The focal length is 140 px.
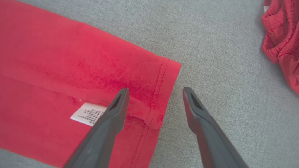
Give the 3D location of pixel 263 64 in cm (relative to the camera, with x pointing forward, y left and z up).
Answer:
(18.0, -16.2, 2.7)

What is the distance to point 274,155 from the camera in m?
0.165

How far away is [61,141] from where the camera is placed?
14.7 centimetres

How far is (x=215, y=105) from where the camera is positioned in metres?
0.165

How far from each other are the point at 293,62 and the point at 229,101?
8.4cm

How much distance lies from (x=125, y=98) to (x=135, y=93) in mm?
47

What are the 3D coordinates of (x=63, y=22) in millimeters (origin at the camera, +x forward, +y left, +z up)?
(157, 93, 67)

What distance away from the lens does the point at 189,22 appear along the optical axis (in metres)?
0.178

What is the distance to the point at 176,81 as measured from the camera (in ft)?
0.537

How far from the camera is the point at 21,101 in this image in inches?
5.85

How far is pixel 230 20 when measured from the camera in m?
0.186

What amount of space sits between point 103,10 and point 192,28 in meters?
0.112

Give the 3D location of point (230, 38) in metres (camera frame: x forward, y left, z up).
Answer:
(0.180, -0.110, 0.063)

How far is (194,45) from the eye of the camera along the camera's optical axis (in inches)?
6.81

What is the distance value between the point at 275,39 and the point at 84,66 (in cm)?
24.9

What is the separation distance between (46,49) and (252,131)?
0.265 meters

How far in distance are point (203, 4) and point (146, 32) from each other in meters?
0.094

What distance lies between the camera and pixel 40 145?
146 mm
